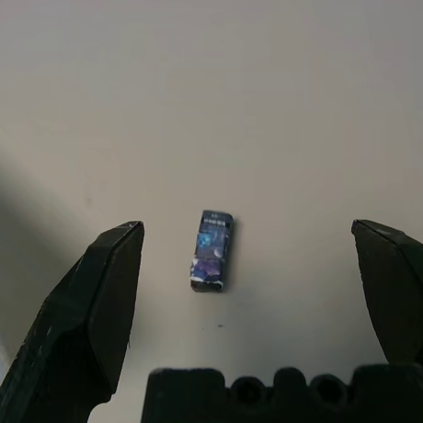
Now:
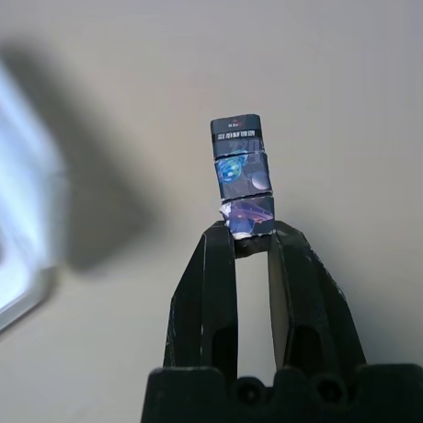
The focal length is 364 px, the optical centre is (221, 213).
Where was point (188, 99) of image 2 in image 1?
[121, 170]
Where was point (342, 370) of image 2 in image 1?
on the gripper
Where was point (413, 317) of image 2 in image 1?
hidden
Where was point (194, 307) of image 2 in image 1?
on the gripper
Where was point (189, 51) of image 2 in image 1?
[112, 114]
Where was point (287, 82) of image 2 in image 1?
[227, 130]
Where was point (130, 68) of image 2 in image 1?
[48, 145]
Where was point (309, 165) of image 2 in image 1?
[270, 222]
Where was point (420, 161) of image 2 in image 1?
[386, 192]
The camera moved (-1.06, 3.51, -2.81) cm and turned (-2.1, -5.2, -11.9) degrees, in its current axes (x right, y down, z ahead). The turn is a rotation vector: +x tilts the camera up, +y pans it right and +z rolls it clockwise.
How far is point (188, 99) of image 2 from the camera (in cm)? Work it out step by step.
Same point in image 1: (121, 170)
Lens distortion: small
With the camera's turn undone = (121, 170) rotated by (2.1, 5.2, 11.9) degrees = (167, 141)
Parallax in y = 141 − 99 = 42 px
Pixels from centre = 141 − 213 = -72 px
Depth = (focal length × move down − pixels from centre × move ahead) / parallax = (364 × 3.51 − (-72) × (-2.81)) / 42 = (1277.64 − 202.32) / 42 = 1075.32 / 42 = 25.6 cm
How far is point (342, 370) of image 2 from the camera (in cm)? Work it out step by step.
Same point in image 1: it moves with the camera, so can't triangulate
Depth ≈ 7.1 cm
